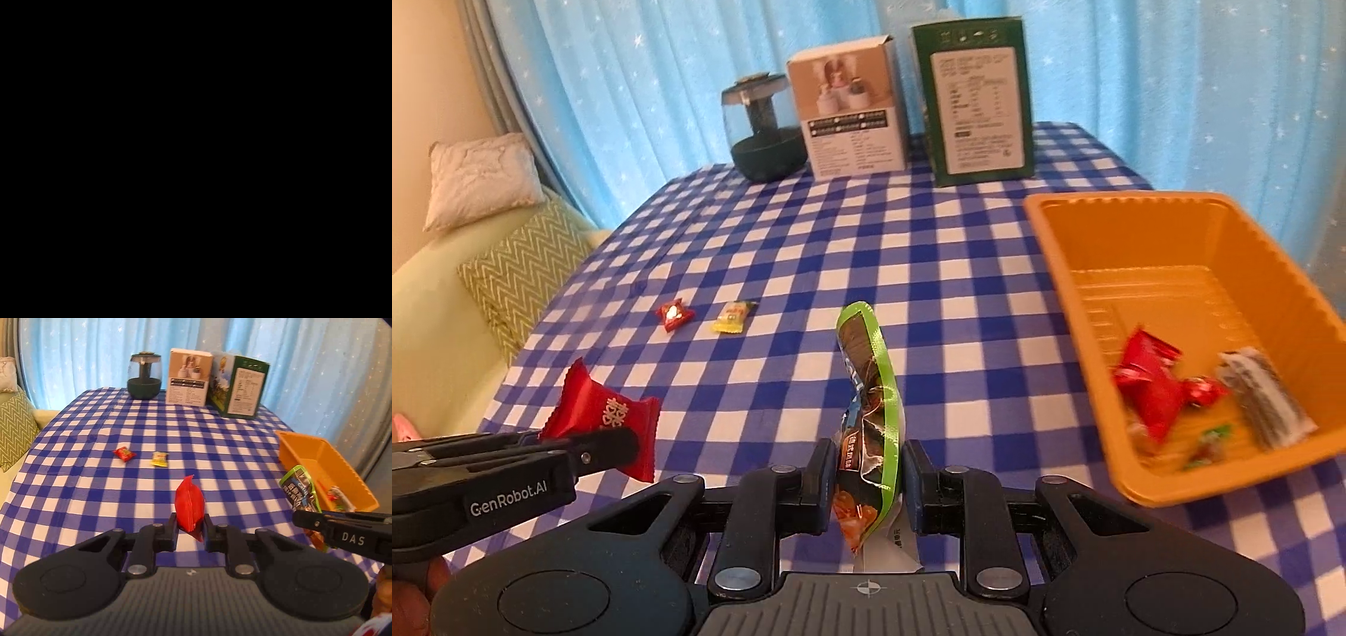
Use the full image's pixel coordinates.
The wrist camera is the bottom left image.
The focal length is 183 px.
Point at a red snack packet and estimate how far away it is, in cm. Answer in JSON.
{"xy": [189, 505], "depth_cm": 13.1}
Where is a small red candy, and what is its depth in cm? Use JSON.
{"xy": [124, 453], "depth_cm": 33.8}
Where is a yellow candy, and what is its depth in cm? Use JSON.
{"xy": [160, 459], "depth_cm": 34.7}
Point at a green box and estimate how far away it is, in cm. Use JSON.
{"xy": [239, 386], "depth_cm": 49.2}
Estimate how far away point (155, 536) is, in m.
0.09
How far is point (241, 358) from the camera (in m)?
0.43
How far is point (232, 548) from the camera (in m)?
0.08
